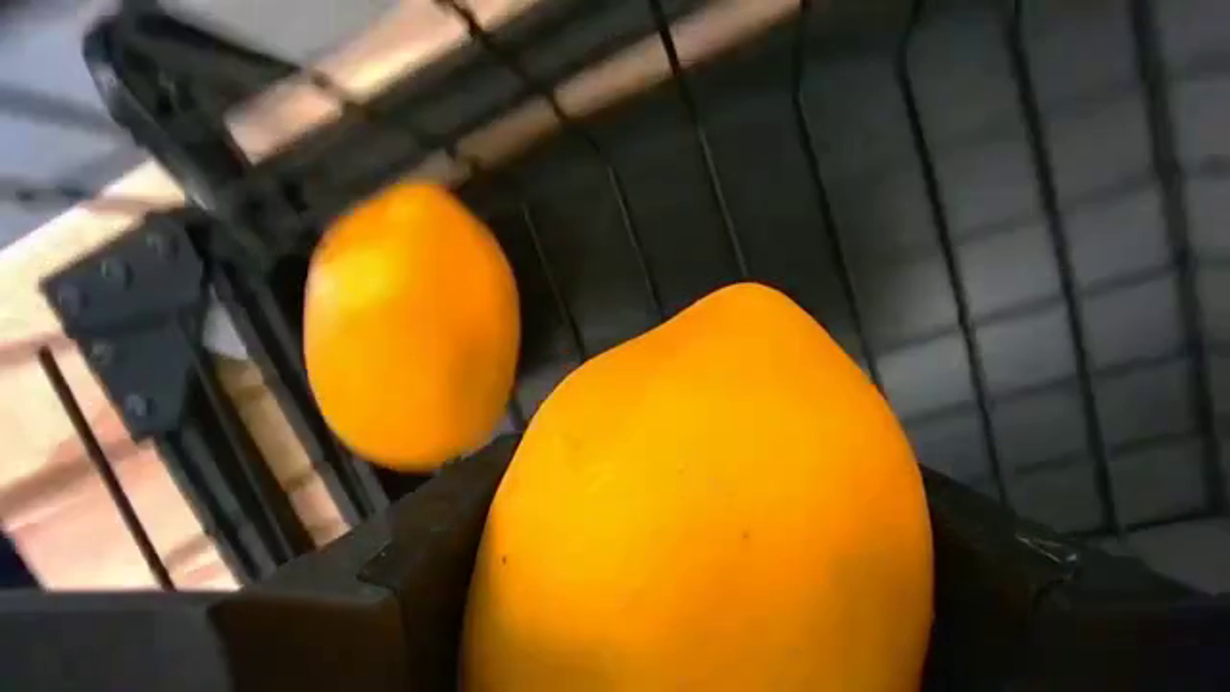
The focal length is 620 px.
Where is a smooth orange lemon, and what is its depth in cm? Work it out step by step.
Location: (412, 320)
Opposite edges: (411, 183), (411, 469)
Size in the image = 469 - 183 = 286 px
Real size ≈ 7.7 cm
Distance = focal length × real size / size in the image = 620 × 7.7 / 286 = 16.7 cm
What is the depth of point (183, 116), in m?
0.186
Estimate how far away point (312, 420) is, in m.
0.208
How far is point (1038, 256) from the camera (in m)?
0.176
